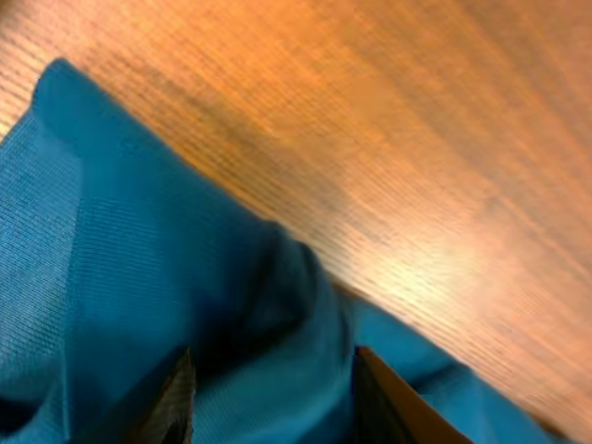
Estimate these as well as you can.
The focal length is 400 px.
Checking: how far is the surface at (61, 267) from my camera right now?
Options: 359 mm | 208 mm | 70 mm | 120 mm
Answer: 120 mm
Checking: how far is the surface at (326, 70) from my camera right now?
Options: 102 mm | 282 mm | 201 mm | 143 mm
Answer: 143 mm
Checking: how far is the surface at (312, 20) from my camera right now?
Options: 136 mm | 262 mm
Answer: 136 mm
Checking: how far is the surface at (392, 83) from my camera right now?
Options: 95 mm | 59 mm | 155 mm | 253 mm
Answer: 155 mm
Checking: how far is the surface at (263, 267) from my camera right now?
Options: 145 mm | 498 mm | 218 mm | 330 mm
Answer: 145 mm
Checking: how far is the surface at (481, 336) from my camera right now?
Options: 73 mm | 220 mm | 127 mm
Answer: 220 mm
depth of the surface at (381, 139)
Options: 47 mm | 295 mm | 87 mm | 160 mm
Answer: 160 mm
